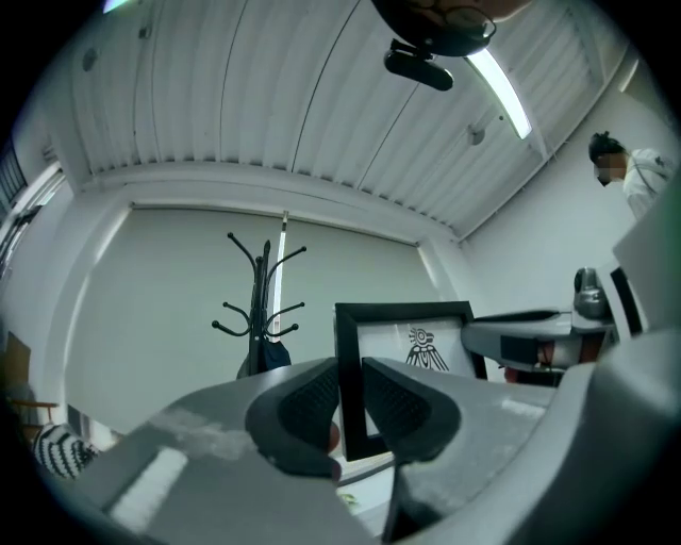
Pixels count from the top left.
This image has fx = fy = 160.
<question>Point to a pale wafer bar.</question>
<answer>I can't see the pale wafer bar here.</answer>
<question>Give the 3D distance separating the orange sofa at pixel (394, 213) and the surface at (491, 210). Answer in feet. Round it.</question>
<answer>I don't see any orange sofa in this image.</answer>
